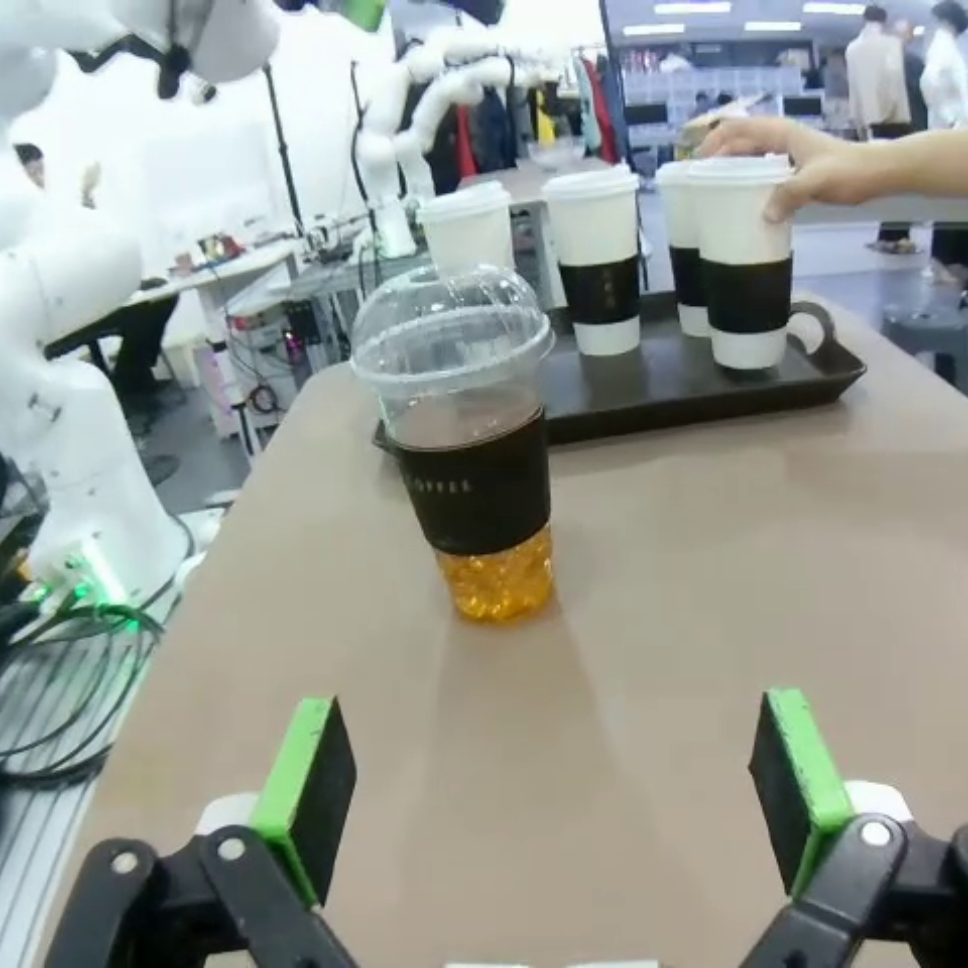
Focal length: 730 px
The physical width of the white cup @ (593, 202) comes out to 3 in.
